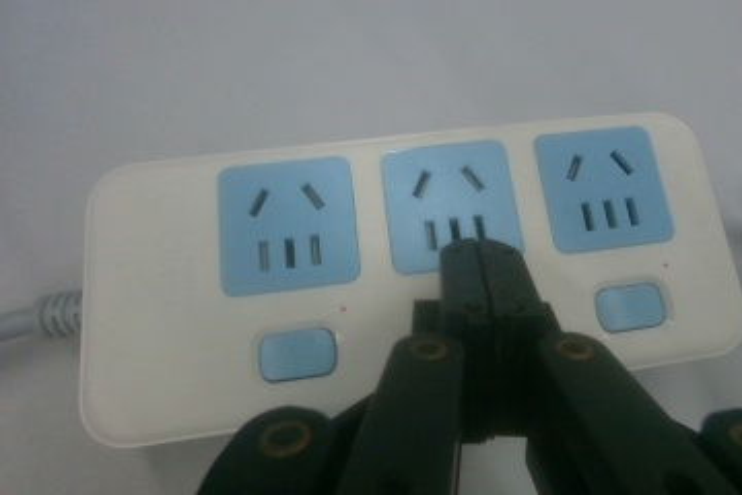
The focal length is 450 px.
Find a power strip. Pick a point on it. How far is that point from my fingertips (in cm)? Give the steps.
Where the fingertips would meet: pixel (471, 281), depth ≈ 11.2 cm
Power strip: pixel (262, 256), depth ≈ 11.1 cm
Ahead = object depth - fingertip depth = 11.1 - 11.2 = -0.1 cm
Right of the fingertips ≈ -5.2 cm
Down from the fingertips ≈ -0.6 cm
Total distance = sqrt(ahead^2 + right^2 + down^2) = sqrt((-0.1)^2 + (-5.2)^2 + (-0.6)^2) = 5.2 cm
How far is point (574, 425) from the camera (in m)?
0.059
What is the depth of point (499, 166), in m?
0.121
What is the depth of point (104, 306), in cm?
10.6
